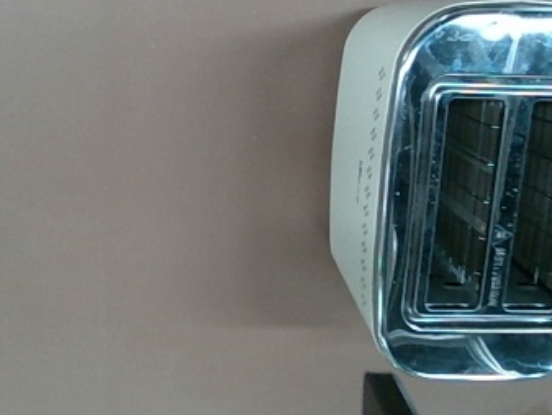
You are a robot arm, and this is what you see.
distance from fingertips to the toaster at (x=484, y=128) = 29.8 centimetres
